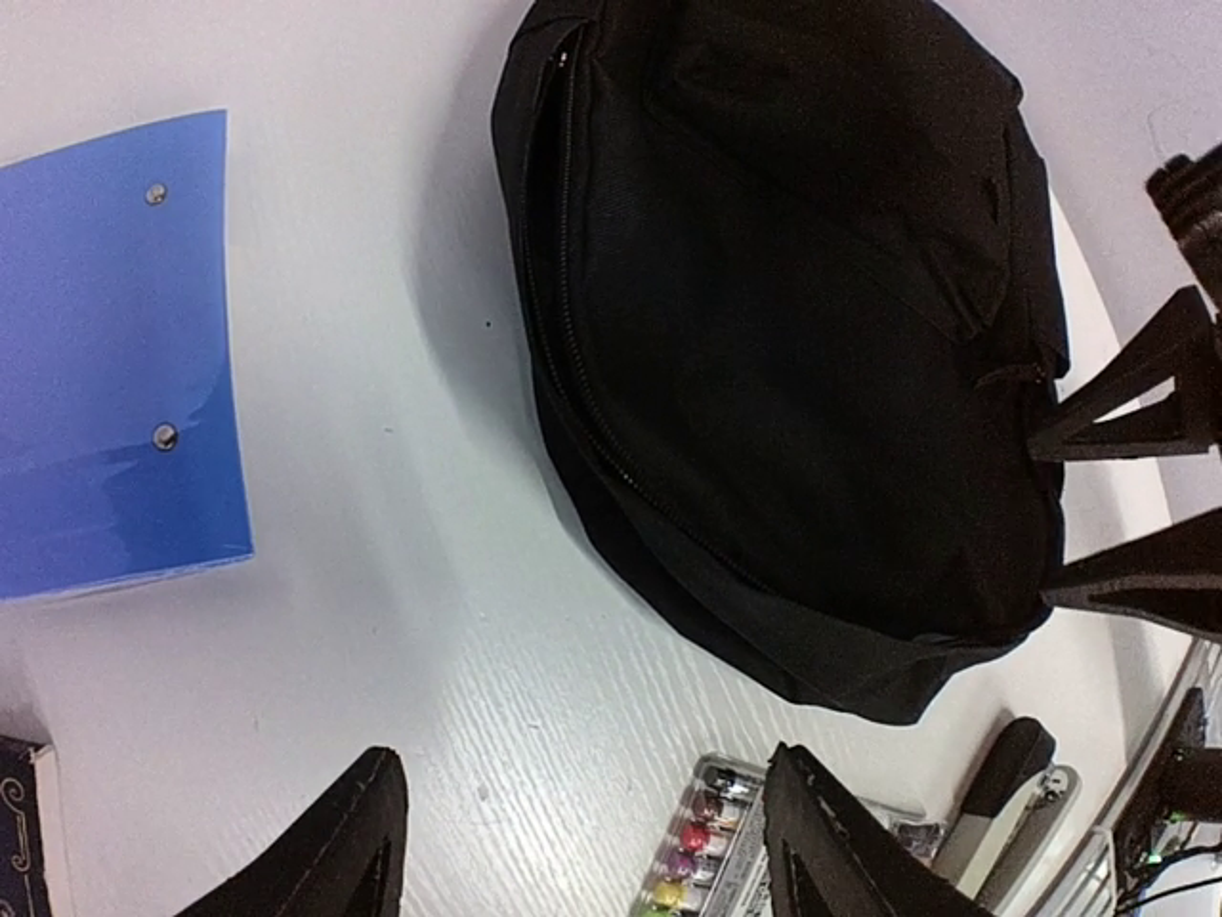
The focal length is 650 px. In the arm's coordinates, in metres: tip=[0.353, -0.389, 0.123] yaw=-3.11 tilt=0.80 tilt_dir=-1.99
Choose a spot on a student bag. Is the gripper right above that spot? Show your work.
Student bag: pixel (802, 325)
Going straight down, the gripper lands at: (449, 691)
Error right in the picture ≈ 0.134 m
Error up in the picture ≈ 0.141 m
Picture right, in the arm's axes = (cos(yaw), sin(yaw)) = (cos(-3.11), sin(-3.11)) = (-1.000, -0.032)
Picture up, in the arm's axes = (-sin(yaw), cos(yaw)) = (0.032, -1.000)
Move = error right × picture right + error up × picture up = 0.134 × (-1.000, -0.032) + 0.141 × (0.032, -1.000) = (-0.129, -0.145) m
Goal = tip + move = (0.353, -0.389) + (-0.129, -0.145) = (0.224, -0.534) m
Distance to move = √((-0.129)² + (-0.145)²) = 0.194 m
Lined up (within 0.02 m)? 0.194 ≥ 0.02, so no
